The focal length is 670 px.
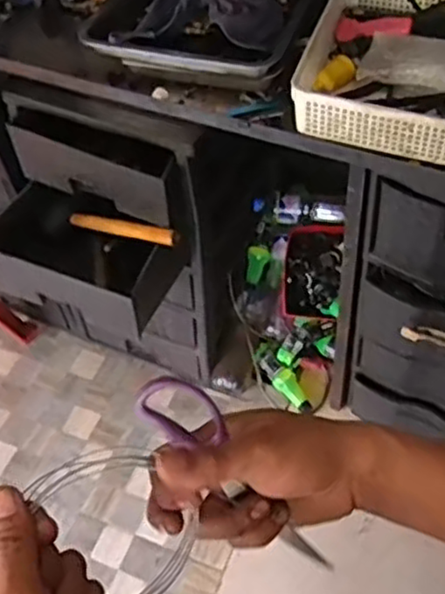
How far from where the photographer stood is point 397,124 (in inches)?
31.66

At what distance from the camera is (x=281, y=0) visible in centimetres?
97.4

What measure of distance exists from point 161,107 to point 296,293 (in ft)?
2.194

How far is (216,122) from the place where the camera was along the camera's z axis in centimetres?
92.1

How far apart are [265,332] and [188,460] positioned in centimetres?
121.5

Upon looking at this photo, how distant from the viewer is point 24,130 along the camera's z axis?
1.143 meters

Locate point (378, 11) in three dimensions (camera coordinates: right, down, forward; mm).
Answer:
(247, -454, 999)

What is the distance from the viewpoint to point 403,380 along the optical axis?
133.1cm

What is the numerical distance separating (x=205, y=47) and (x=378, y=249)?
409mm

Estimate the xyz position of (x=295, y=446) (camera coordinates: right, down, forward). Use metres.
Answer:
(0.045, 0.087, 0.416)

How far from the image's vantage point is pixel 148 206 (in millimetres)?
1139

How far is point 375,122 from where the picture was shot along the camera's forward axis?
815 millimetres

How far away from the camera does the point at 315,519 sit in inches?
18.06

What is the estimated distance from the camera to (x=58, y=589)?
15.47 inches

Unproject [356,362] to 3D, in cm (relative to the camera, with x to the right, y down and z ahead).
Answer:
(27.7, 13.1, 138.7)

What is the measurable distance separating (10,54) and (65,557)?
837 mm

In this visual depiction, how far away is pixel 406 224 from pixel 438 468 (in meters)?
0.588
